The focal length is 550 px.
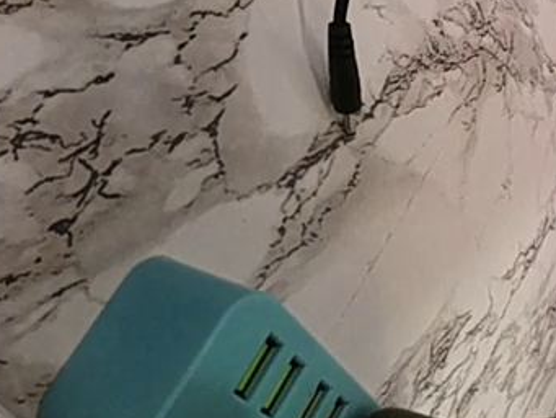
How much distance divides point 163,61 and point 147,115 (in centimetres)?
1.2

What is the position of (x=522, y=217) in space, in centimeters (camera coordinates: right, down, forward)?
(13.5, 0.6, 28.4)

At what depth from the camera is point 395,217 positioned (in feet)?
0.604

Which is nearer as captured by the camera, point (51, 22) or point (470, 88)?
point (51, 22)

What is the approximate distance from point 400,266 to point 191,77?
10.8 centimetres

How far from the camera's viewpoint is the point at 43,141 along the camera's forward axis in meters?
0.095

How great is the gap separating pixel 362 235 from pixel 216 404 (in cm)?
9.3

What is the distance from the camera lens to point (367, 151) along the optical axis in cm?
16.8

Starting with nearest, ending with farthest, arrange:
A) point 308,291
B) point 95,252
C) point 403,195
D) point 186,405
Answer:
1. point 186,405
2. point 95,252
3. point 308,291
4. point 403,195

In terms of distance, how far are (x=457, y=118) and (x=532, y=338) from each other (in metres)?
0.199

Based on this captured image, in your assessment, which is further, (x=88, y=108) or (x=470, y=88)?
(x=470, y=88)

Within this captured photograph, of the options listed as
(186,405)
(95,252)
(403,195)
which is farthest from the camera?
(403,195)

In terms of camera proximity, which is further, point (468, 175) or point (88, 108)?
point (468, 175)

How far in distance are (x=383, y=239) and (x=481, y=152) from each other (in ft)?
0.277

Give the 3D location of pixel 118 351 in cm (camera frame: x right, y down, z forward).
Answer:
(-2.8, 2.5, 9.2)

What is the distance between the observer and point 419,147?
0.191 metres

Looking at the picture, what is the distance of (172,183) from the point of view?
117mm

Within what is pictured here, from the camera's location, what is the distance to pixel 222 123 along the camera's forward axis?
125mm

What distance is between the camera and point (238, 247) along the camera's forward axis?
0.439 ft

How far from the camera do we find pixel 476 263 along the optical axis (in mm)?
243

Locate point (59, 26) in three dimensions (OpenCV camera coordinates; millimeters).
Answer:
(-41, -34, 93)

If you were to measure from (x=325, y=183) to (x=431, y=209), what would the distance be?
6.6 centimetres

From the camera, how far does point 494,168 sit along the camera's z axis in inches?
9.69
